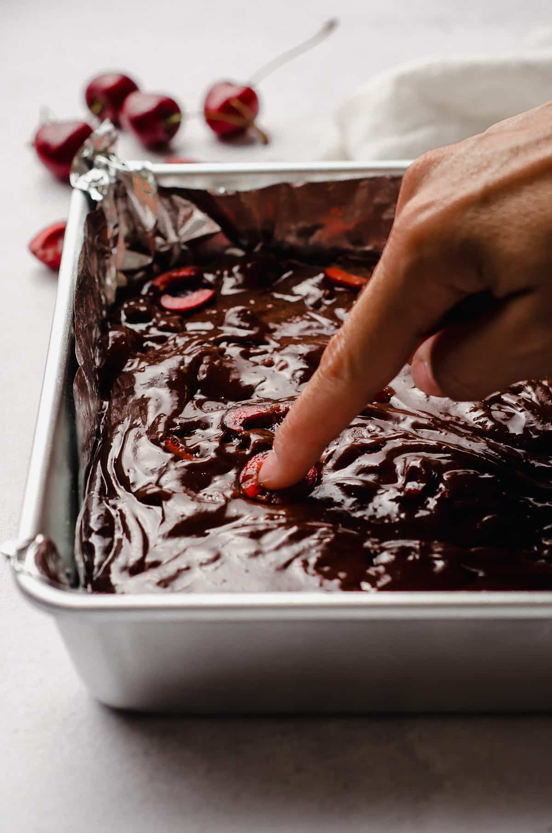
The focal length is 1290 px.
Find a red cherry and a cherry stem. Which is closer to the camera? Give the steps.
Red cherry: at (267, 494), depth ~ 33.7 cm
Cherry stem: at (293, 52), depth ~ 58.2 cm
Depths: 33.7 < 58.2
Answer: red cherry
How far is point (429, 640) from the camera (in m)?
0.298
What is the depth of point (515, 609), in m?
0.289
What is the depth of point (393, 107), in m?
0.475
